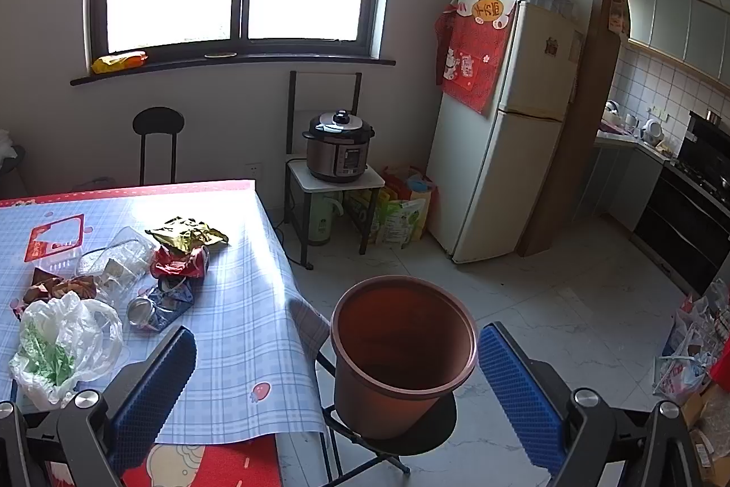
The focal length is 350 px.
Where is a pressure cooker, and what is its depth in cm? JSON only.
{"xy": [339, 147], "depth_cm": 142.9}
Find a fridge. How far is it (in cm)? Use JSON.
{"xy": [503, 122], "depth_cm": 134.6}
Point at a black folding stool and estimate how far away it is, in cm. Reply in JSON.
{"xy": [393, 438], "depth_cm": 64.6}
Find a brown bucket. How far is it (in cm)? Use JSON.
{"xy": [401, 348], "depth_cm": 71.2}
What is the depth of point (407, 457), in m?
0.968
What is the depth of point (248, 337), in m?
0.466
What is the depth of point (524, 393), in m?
0.080
